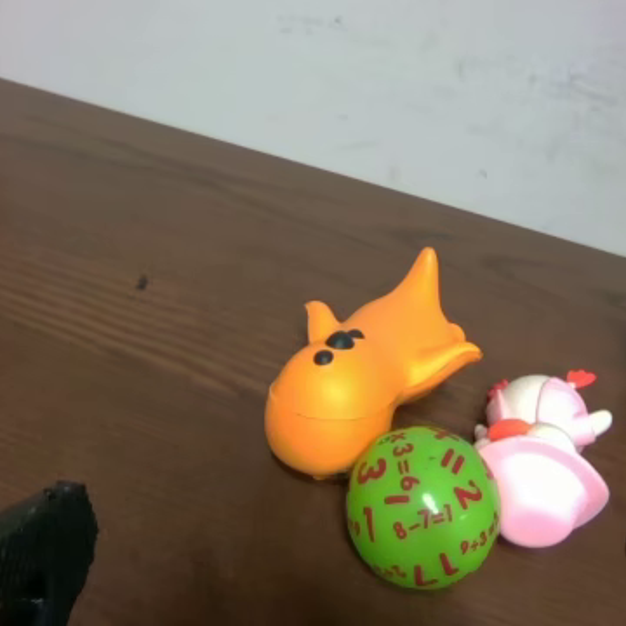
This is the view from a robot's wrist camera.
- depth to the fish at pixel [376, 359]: 27cm.
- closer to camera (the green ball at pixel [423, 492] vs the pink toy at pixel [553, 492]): The green ball.
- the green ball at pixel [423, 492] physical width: 6cm.
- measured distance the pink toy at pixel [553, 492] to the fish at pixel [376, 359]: 10cm.
